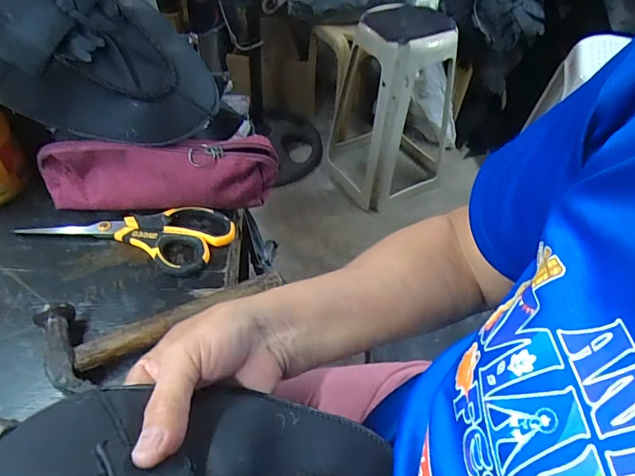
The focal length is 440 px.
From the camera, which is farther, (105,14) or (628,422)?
(105,14)

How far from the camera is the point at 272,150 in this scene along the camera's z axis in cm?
46.2

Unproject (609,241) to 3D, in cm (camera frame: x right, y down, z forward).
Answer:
(12.2, 0.1, 18.4)

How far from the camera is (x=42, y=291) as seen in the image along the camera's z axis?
1.275ft

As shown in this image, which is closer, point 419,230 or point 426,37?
point 419,230

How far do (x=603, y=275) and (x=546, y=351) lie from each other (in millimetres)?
40

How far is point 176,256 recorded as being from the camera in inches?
16.80

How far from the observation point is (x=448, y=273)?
344 mm

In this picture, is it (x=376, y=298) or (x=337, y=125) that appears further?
(x=337, y=125)

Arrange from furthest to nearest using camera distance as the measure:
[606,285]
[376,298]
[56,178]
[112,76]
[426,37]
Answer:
[426,37] > [56,178] > [112,76] > [376,298] > [606,285]

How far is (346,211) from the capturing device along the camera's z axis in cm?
156.1

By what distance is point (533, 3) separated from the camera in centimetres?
131.8

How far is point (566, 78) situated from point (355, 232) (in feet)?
2.501

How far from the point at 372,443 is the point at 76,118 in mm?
375

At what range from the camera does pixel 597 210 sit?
192 mm

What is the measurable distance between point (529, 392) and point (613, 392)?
0.110ft

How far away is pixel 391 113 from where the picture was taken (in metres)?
1.228

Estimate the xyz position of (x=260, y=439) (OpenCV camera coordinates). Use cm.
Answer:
(-3.2, 11.5, 25.2)

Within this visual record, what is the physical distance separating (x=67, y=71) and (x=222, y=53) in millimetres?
1800

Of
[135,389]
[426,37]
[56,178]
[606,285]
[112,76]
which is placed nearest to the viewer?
[606,285]

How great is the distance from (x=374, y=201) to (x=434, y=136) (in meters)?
0.483

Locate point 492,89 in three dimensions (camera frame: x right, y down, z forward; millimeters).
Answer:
(629, -532, 1581)

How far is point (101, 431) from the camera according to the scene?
21.2 cm
